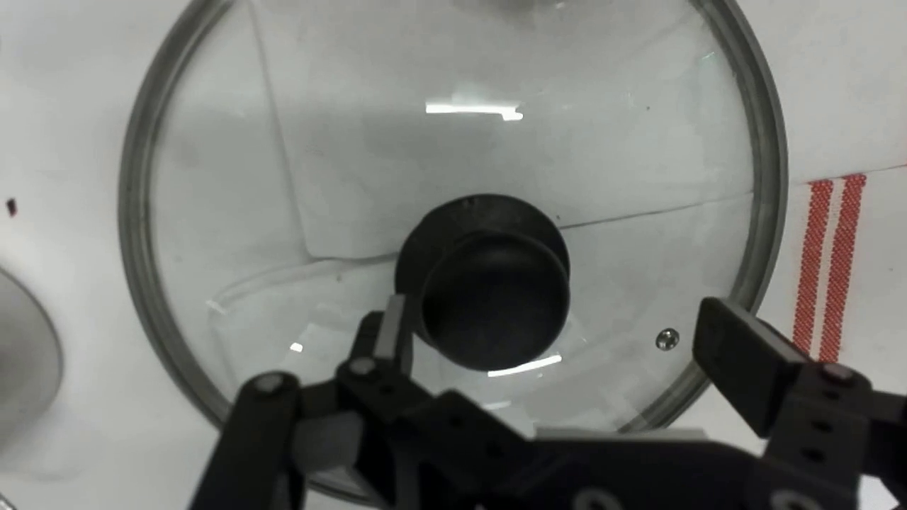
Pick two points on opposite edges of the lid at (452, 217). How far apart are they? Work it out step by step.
True size: about 26.4 cm
Opposite edges: (120, 217), (781, 217)
Size in pixels = 781 - 120 = 661 px
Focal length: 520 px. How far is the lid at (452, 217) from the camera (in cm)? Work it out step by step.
Depth = focal length * true size / size in pixels = 520 * 26.4 / 661 = 20.8 cm
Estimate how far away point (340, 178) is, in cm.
20.0
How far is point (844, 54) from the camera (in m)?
0.205
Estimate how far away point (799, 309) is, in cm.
23.8
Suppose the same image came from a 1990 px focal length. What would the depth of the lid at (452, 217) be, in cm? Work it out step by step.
Depth = focal length * true size / size in pixels = 1990 * 26.4 / 661 = 79.5 cm
